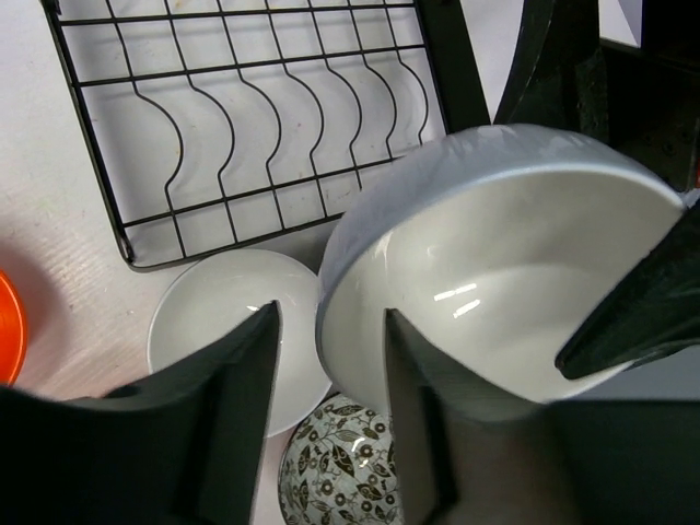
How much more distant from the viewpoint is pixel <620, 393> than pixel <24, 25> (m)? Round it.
by 0.24 meters

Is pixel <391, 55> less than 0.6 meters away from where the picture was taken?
Yep.

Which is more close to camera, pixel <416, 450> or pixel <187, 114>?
Pixel <416, 450>, it seems.

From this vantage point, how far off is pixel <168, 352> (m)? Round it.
The depth is 0.26 meters.

